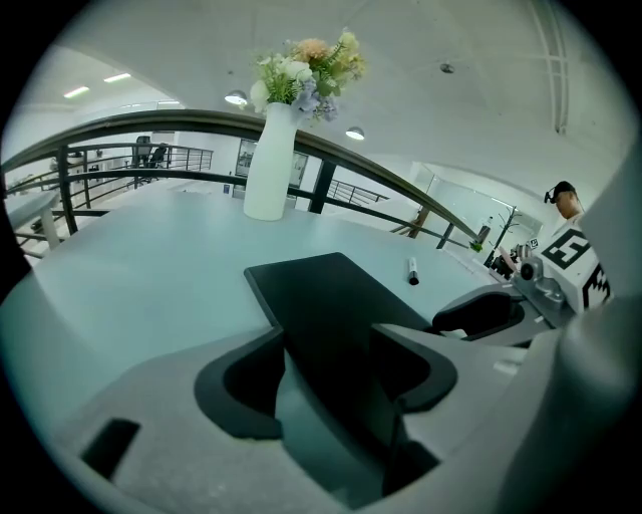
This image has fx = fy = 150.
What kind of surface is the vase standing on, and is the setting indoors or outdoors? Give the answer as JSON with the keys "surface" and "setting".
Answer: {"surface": "table", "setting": "indoors"}
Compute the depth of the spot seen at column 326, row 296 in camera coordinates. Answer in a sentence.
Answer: It's 5.0 inches away.
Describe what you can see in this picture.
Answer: Your gripper is over a pale table holding a flat black rectangular object, a marker and a white vase of flowers, with a dark railing behind it and a person wearing a cap off to the right.
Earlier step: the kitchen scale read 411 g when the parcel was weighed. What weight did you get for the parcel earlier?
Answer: The parcel weighed 411 g.
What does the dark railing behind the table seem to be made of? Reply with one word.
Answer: Metal
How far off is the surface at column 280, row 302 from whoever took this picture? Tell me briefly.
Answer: About 4.4 inches.
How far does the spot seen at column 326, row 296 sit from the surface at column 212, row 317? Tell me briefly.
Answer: About 3.9 inches.
